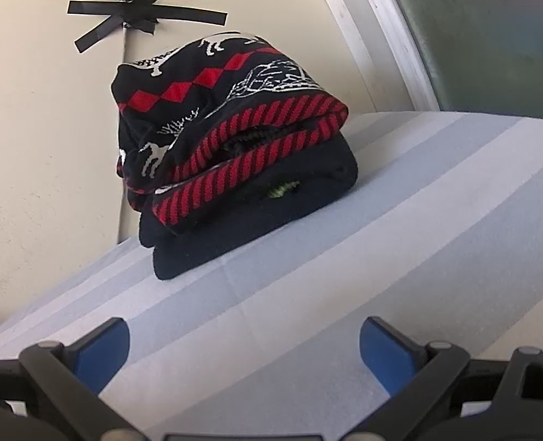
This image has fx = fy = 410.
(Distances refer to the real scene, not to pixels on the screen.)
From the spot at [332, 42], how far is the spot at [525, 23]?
The actual distance between the spot at [332, 42] and the spot at [525, 23] is close to 0.244 m.

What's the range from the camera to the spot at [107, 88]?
The depth of the spot at [107, 88] is 0.411 m.

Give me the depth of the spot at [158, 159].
The distance from the camera to the spot at [158, 159] comes out to 0.268 m.

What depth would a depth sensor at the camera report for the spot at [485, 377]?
The depth at the spot at [485, 377] is 0.078 m.

